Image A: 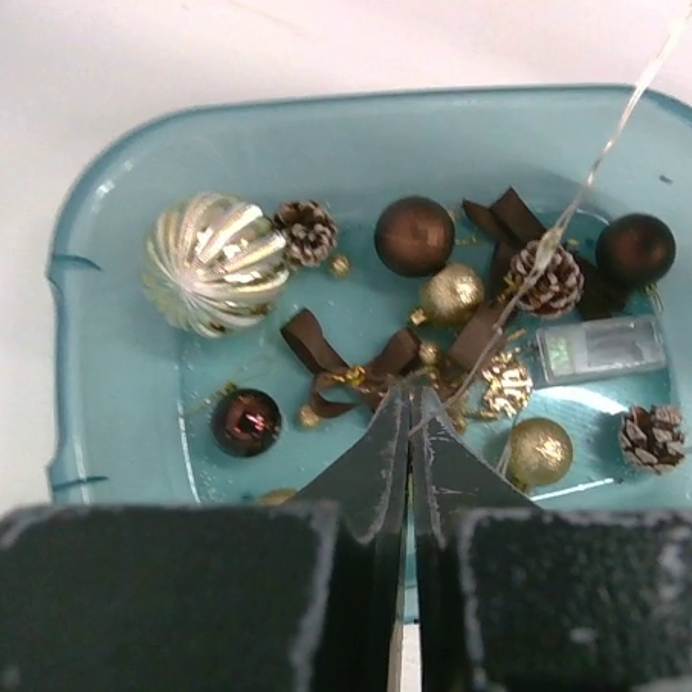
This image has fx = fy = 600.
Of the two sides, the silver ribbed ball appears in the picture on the left.
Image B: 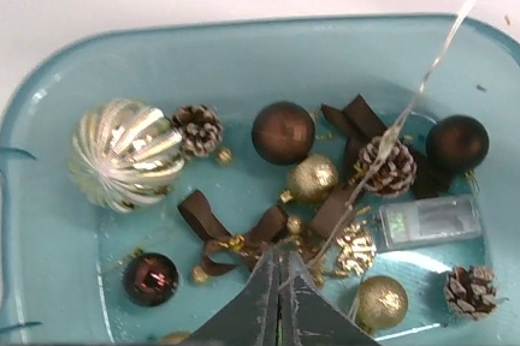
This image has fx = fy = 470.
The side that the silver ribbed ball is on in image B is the left.
